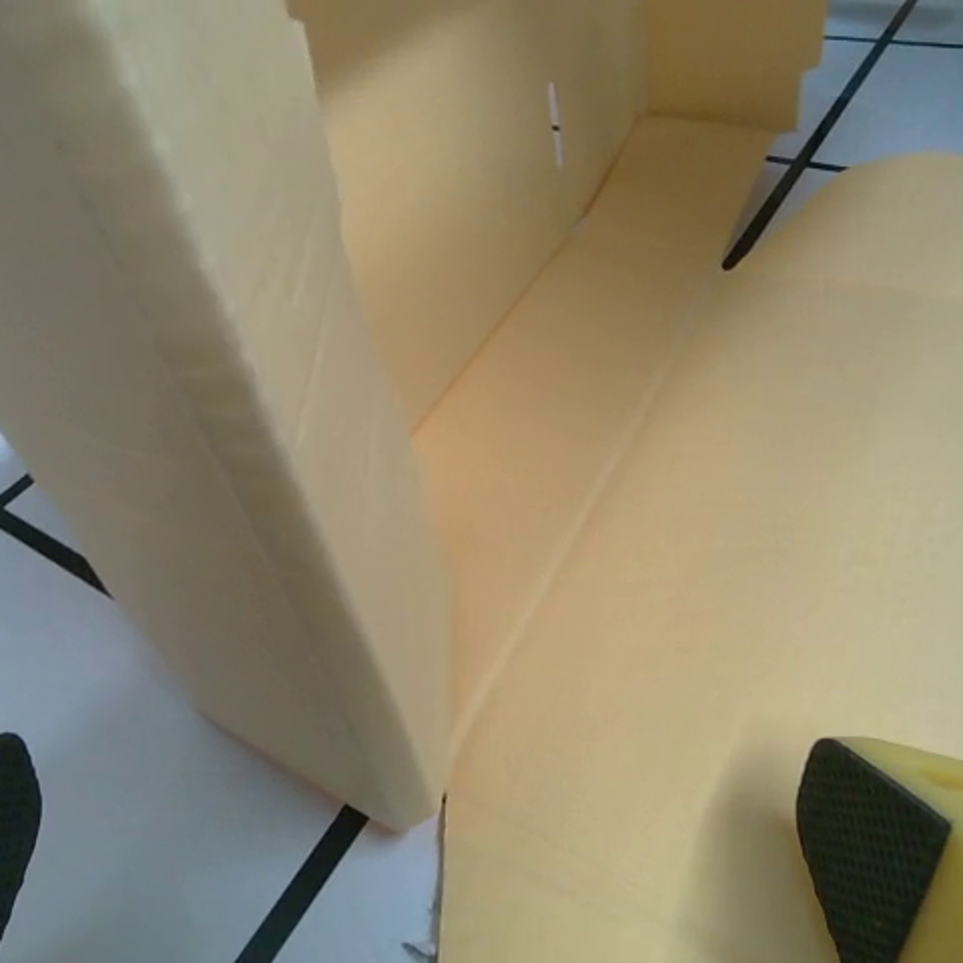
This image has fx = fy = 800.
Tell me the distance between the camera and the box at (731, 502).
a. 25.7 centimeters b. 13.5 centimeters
b
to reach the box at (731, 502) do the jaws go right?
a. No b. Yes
b
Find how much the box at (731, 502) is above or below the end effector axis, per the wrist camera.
Up 1.0 centimeters
